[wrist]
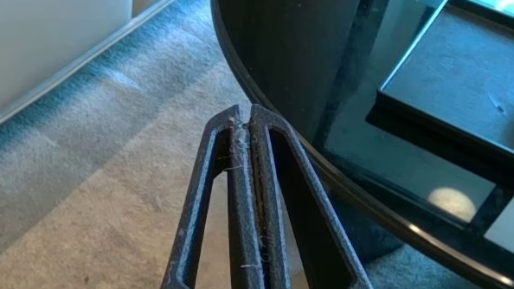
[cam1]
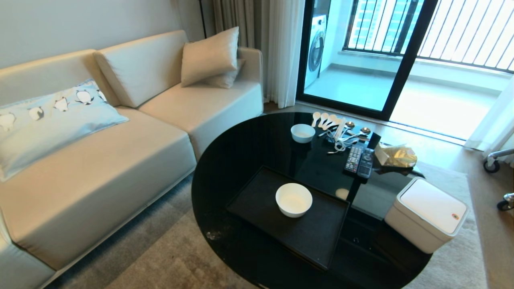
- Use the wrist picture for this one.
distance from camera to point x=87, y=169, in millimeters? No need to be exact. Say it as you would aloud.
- one thousand forty-five millimetres
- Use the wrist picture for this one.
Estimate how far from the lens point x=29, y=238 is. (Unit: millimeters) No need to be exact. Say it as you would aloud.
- nine hundred eighteen millimetres
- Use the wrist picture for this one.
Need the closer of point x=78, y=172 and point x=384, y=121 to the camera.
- point x=384, y=121
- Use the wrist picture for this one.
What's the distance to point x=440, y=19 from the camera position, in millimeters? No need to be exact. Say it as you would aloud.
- seven hundred ten millimetres
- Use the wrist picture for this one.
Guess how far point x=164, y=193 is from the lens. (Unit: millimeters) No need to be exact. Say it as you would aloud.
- one thousand twenty-eight millimetres
